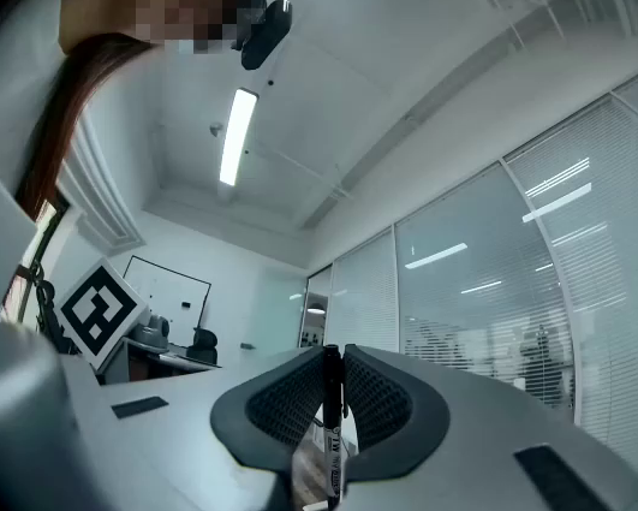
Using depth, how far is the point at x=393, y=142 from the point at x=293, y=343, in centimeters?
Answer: Approximately 320.4 cm.
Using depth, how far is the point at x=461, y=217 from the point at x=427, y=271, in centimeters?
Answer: Approximately 47.1 cm.
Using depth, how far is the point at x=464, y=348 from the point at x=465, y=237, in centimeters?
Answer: Approximately 70.6 cm.
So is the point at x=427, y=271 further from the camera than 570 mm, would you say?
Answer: Yes.
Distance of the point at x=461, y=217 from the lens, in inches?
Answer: Approximately 40.6 in.
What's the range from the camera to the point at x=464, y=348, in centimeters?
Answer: Approximately 77.0 cm.
